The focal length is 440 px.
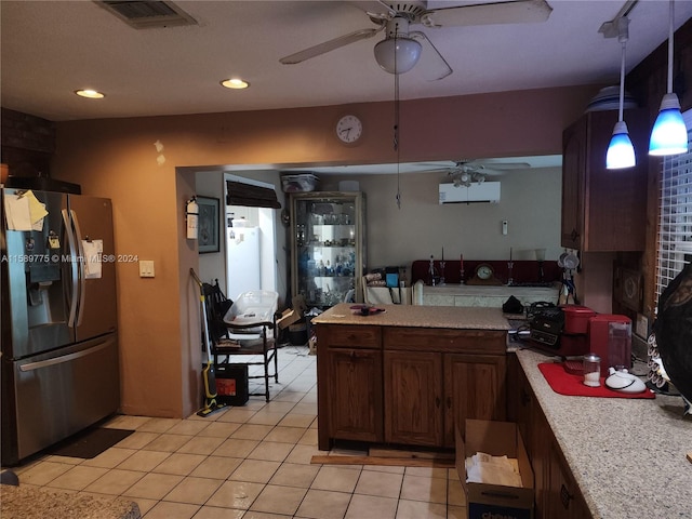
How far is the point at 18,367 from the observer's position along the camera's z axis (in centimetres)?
271

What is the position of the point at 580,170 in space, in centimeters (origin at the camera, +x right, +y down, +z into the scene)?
(127, -48, 240)

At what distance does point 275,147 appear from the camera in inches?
126

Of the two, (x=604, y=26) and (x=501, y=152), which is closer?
(x=604, y=26)

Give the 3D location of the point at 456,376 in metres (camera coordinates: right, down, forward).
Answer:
(0.68, 0.72, 2.71)

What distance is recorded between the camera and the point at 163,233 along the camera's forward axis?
344 centimetres

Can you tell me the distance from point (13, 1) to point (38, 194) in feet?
4.81

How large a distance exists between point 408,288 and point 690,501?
4.58 meters

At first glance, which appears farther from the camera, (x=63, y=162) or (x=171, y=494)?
(x=63, y=162)

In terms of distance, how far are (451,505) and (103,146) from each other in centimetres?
350

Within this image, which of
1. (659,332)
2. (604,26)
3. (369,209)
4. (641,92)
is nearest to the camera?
(659,332)

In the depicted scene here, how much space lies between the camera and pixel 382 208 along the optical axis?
20.3ft

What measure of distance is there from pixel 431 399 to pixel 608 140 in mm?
1768

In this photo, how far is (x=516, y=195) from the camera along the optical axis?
576cm

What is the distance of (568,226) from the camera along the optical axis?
2.66 meters

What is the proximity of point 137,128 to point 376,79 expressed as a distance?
6.47ft

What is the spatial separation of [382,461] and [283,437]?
77 centimetres

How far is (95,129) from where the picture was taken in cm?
348

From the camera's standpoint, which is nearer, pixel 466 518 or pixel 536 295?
pixel 466 518

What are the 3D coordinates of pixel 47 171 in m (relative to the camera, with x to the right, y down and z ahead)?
(-2.42, -0.71, 3.57)

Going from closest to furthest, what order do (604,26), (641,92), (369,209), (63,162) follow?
1. (604,26)
2. (641,92)
3. (63,162)
4. (369,209)

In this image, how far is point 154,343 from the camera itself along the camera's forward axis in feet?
11.5

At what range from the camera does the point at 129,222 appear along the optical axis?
3488 millimetres
